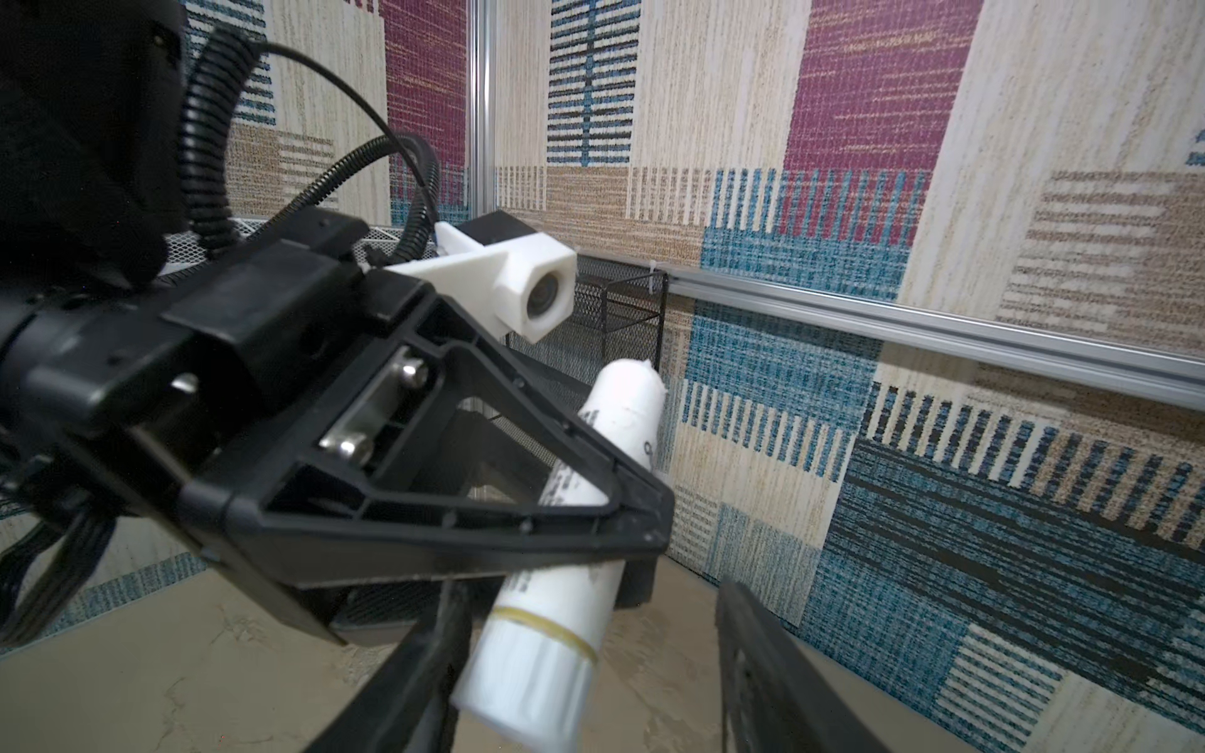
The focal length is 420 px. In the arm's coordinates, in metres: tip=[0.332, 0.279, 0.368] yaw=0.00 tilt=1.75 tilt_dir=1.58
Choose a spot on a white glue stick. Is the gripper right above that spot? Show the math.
White glue stick: at (529, 670)
Where the gripper would land: (591, 613)
Error right in the image ≈ -0.012 m
Error up in the image ≈ -0.016 m
Image right, in the arm's axes = (cos(yaw), sin(yaw)) = (cos(0.00), sin(0.00)) = (1.000, 0.000)
Image up, in the arm's axes = (-sin(yaw), cos(yaw)) = (0.000, 1.000)
Move = error right × image right + error up × image up = -0.012 × (1.000, 0.000) + (-0.016) × (0.000, 1.000) = (-0.012, -0.016) m
Goal = tip + move = (0.332, 0.279) + (-0.012, -0.016) = (0.320, 0.263) m
Length of the move = √((-0.012)² + (-0.016)²) = 0.02000 m
Lined up (within 0.02 m)? 0.02000 ≥ 0.02, so no
